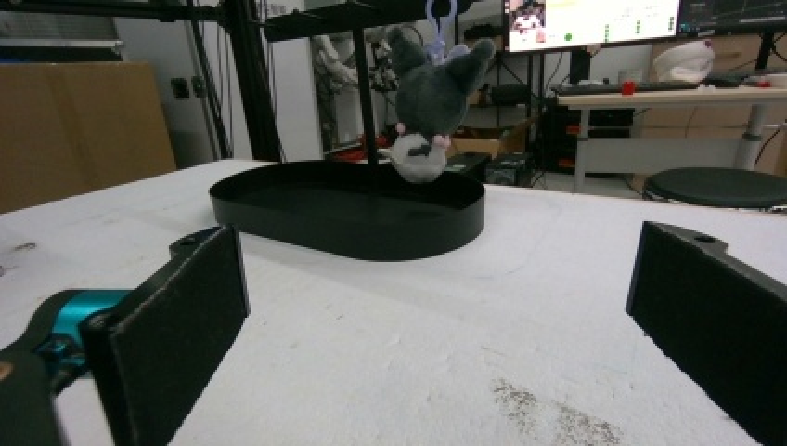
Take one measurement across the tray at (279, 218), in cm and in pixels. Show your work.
True size ≈ 25.4 cm
Edge pixels: (211, 202), (484, 218)
Size in pixels = √((484 - 211)² + (218 - 202)²) = 273 px
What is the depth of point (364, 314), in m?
0.236
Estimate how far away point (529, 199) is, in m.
0.404
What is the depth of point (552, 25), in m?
1.520
